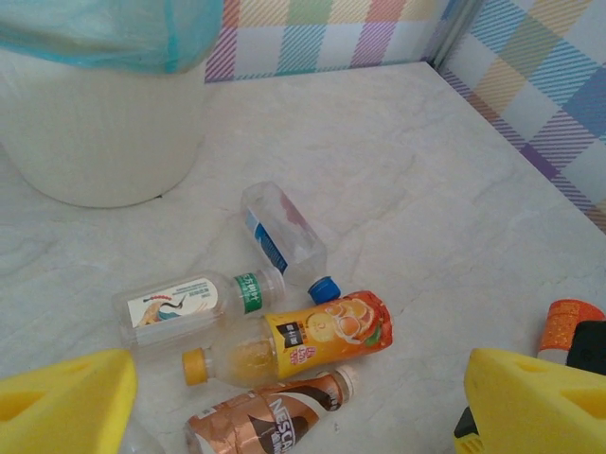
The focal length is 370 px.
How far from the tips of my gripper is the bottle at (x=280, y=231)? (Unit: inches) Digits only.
13.1
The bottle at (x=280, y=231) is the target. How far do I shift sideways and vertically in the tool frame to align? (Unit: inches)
left 0.8, then down 4.6
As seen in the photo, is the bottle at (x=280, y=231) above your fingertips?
yes
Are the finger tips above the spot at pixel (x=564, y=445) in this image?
yes
